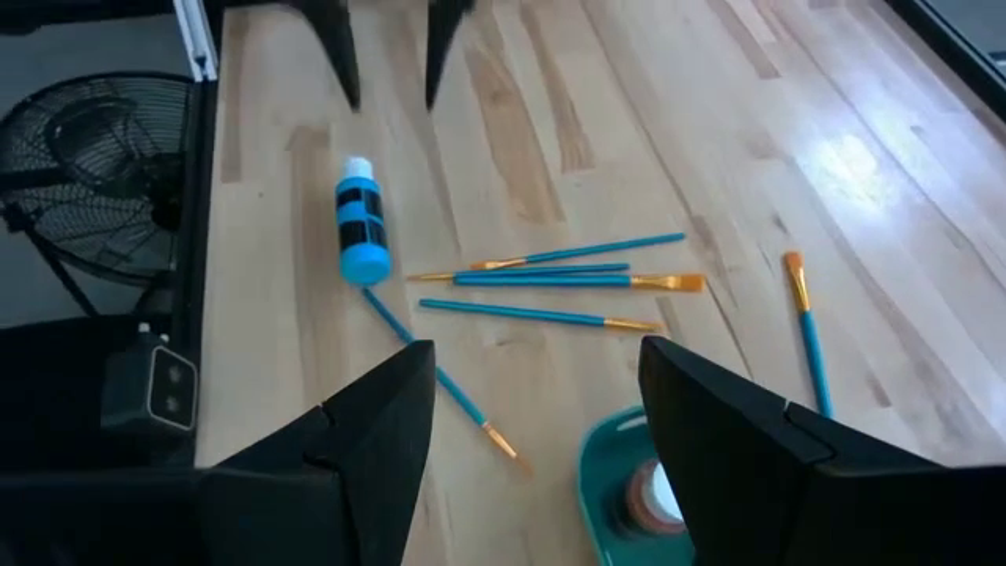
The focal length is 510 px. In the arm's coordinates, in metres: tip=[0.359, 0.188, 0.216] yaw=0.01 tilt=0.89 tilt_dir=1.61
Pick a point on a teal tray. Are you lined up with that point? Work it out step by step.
Teal tray: at (616, 450)
Where the gripper would land, going straight down: (530, 502)
Offset right in the picture ≈ 0.048 m
Offset up in the picture ≈ 0.024 m
Picture right, in the arm's axes = (cos(yaw), sin(yaw)) = (cos(0.01), sin(0.01)) = (1.000, 0.010)
Picture up, in the arm's axes = (-sin(yaw), cos(yaw)) = (-0.010, 1.000)
Move = offset right × picture right + offset up × picture up = 0.048 × (1.000, 0.010) + 0.024 × (-0.010, 1.000) = (0.048, 0.024) m
Goal = tip + move = (0.359, 0.188) + (0.048, 0.024) = (0.407, 0.212) m
Length of the move = √(0.048² + 0.024²) = 0.054 m
Lined up (within 0.02 m)? 0.054 ≥ 0.02, so no
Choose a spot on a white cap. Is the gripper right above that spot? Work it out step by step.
White cap: at (357, 167)
Where the gripper would land, going straight down: (530, 502)
Offset right in the picture ≈ -0.125 m
Offset up in the picture ≈ 0.229 m
Picture right, in the arm's axes = (cos(yaw), sin(yaw)) = (cos(0.01), sin(0.01)) = (1.000, 0.010)
Picture up, in the arm's axes = (-sin(yaw), cos(yaw)) = (-0.010, 1.000)
Move = offset right × picture right + offset up × picture up = -0.125 × (1.000, 0.010) + 0.229 × (-0.010, 1.000) = (-0.127, 0.228) m
Goal = tip + move = (0.359, 0.188) + (-0.127, 0.228) = (0.232, 0.416) m
Length of the move = √((-0.127)² + 0.228²) = 0.261 m
Lined up (within 0.02 m)? 0.261 ≥ 0.02, so no
